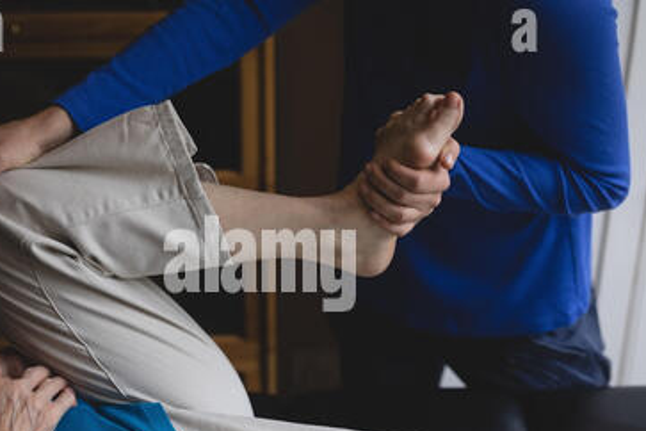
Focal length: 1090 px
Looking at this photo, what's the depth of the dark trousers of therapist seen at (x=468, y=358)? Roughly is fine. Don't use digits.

One hundred thirty-eight centimetres.

